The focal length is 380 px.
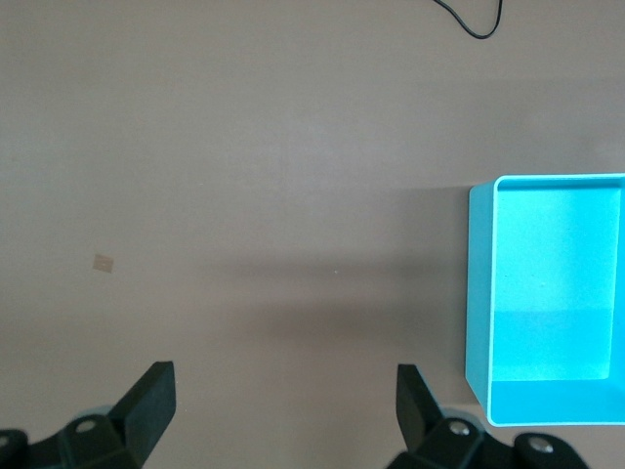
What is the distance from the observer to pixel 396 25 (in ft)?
1.741

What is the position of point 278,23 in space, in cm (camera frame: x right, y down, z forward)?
(-5.1, -30.1, 53.2)

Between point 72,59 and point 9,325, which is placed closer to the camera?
point 72,59

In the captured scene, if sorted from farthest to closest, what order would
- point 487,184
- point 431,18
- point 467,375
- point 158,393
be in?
point 467,375 > point 431,18 > point 487,184 > point 158,393

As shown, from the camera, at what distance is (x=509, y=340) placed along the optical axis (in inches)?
22.44

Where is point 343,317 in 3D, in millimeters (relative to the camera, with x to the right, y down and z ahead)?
(43, 123, 573)

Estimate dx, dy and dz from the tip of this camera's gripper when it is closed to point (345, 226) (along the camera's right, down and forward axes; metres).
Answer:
(0.055, -0.074, 0.396)

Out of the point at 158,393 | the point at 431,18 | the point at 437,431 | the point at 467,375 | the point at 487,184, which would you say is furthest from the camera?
the point at 467,375

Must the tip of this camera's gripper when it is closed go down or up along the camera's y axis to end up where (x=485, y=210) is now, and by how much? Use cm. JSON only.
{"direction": "up", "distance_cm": 9.3}

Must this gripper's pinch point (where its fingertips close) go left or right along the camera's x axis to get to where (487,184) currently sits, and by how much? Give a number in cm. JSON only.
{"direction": "right", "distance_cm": 23.0}

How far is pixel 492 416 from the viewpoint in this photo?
0.494 meters

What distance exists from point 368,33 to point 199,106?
263 mm

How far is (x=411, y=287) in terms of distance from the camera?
0.567 metres

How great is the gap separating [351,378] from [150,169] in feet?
1.432

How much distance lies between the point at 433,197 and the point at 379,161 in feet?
0.312

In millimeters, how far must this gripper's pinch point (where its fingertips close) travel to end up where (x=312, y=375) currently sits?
447

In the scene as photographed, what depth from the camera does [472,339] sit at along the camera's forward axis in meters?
0.544

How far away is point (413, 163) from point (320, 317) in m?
0.266

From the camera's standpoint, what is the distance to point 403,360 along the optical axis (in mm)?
578

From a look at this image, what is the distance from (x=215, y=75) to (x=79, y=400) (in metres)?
0.543

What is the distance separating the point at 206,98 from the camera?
54.4cm

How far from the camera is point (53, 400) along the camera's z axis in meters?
0.593

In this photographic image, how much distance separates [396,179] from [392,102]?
110 mm

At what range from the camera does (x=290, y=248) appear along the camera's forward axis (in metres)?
0.564

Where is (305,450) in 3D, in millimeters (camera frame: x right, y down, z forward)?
(-15, 341, 595)
